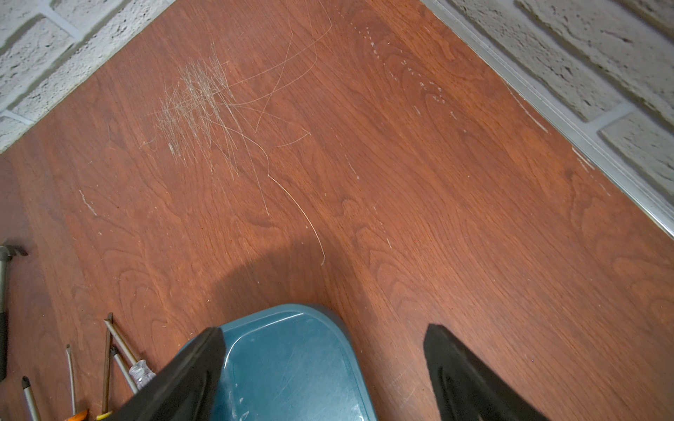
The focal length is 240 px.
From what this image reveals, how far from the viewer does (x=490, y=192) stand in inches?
9.03

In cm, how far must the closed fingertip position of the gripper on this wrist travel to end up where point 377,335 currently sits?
15.1

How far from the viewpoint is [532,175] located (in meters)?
0.23

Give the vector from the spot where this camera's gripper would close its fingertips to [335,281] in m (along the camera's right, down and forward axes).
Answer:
(0.007, 0.019, 0.145)

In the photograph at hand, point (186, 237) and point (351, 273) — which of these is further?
point (186, 237)

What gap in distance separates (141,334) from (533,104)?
1.601 ft

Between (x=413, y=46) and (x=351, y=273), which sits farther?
(x=413, y=46)

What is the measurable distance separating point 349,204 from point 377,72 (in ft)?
0.49

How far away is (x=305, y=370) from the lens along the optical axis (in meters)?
0.23

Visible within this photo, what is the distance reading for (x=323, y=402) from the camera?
8.71 inches

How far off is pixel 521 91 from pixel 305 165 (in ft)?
0.78

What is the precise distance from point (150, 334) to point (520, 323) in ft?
1.25

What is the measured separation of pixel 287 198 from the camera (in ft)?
0.87

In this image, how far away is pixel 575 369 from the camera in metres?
0.19

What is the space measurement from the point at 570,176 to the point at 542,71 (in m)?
0.10

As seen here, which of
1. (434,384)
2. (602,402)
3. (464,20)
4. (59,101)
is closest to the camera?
(434,384)

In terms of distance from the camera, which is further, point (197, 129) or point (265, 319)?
point (197, 129)

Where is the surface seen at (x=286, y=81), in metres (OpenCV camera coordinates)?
(-0.052, -0.146, 0.293)

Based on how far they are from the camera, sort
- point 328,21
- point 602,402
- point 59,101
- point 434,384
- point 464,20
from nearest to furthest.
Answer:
point 434,384, point 602,402, point 464,20, point 328,21, point 59,101

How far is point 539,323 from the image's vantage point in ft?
0.67

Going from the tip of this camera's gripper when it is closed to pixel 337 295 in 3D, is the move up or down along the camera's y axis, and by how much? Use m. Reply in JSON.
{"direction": "down", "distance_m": 0.031}

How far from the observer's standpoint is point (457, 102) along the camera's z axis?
0.25 meters

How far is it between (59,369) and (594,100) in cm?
64.9

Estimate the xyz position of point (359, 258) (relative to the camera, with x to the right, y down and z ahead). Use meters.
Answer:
(0.031, 0.048, 0.240)

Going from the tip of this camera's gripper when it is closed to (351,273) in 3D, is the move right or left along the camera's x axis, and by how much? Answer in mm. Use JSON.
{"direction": "right", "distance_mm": 22}

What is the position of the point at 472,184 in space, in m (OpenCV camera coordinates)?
(0.143, -0.022, 0.234)

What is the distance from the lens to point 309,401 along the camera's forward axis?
22.3 centimetres
